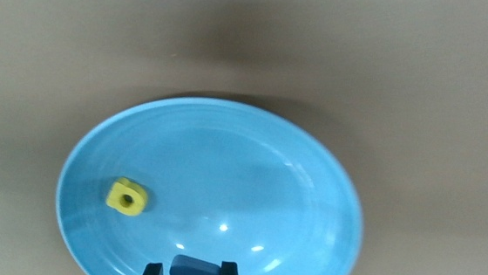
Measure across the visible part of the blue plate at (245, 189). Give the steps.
True span ≈ 18.9 cm
Edges: (59, 184), (362, 223)
Span in pixels = √((362 - 59)² + (223 - 184)²) = 305 px
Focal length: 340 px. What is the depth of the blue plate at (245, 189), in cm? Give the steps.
Depth = focal length · true span / span in pixels = 340 · 18.9 / 305 = 21.1 cm
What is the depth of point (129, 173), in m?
0.23
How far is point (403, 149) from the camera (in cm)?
20.4
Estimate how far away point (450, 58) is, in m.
0.18
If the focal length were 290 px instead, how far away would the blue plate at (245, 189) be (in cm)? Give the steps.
Depth = focal length · true span / span in pixels = 290 · 18.9 / 305 = 18.0 cm
